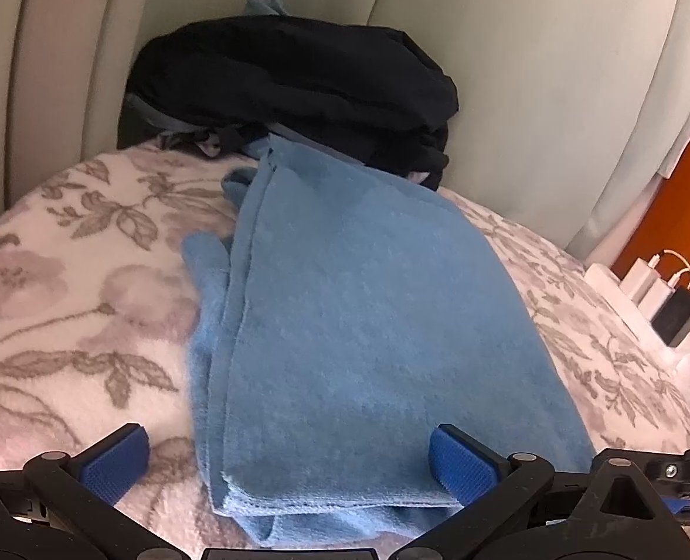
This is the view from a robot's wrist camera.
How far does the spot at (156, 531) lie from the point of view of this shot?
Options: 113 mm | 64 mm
113 mm
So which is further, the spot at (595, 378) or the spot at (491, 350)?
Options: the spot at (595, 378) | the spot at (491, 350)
the spot at (595, 378)
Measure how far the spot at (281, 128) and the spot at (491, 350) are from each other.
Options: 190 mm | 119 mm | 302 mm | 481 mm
302 mm
